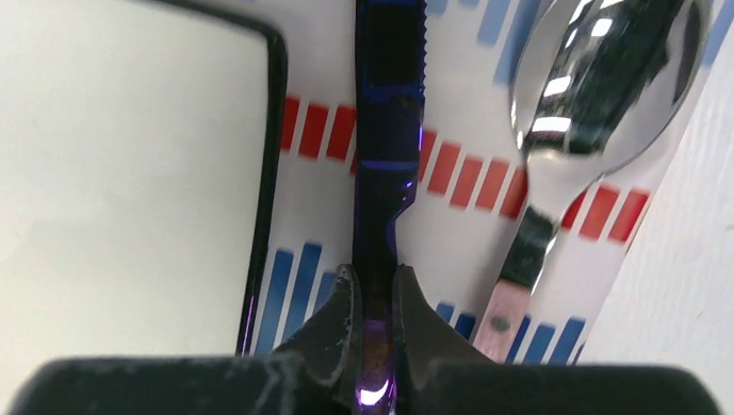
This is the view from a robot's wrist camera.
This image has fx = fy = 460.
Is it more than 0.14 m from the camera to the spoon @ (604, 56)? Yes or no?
no
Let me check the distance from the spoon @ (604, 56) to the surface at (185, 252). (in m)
about 0.131 m
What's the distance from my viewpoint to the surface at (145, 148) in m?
about 0.138 m
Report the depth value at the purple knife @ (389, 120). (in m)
about 0.130 m
